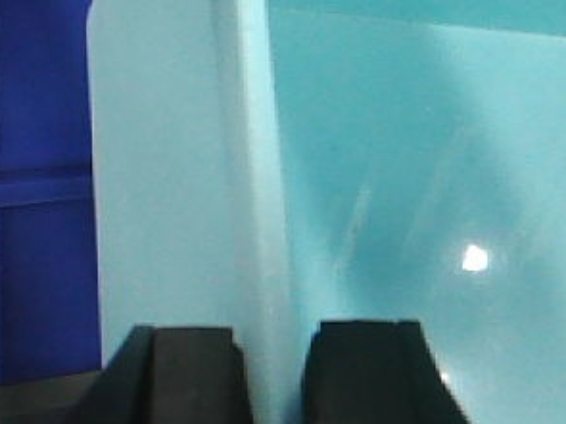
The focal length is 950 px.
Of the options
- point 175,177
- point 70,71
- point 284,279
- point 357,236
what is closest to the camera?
point 284,279

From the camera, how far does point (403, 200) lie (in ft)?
0.803

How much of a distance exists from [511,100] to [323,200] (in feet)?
0.217

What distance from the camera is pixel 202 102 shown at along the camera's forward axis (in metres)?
0.157

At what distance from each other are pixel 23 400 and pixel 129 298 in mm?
461

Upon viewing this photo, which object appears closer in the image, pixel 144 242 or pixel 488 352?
pixel 144 242

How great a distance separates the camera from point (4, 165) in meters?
0.547

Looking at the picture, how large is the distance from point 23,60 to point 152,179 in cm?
37.7

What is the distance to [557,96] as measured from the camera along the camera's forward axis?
0.888 feet

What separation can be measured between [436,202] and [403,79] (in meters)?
0.035

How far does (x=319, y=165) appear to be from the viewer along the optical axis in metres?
0.241

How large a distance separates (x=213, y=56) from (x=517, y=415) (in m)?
0.132

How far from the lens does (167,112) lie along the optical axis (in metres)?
0.176

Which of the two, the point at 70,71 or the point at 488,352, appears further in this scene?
the point at 70,71

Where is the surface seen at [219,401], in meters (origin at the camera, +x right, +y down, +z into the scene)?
(-0.007, 0.020, 0.104)

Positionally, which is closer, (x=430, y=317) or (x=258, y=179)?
(x=258, y=179)

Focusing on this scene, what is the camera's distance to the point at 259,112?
13.9cm

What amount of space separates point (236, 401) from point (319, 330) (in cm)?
1.2

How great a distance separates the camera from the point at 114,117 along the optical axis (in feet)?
0.708

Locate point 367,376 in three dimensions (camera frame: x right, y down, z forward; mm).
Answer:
(9, 17, 102)

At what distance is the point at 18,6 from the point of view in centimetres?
50.3

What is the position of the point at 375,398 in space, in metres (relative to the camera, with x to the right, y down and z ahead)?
(0.009, 0.019, 0.098)

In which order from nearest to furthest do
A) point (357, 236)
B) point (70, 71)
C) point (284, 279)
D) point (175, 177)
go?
1. point (284, 279)
2. point (175, 177)
3. point (357, 236)
4. point (70, 71)
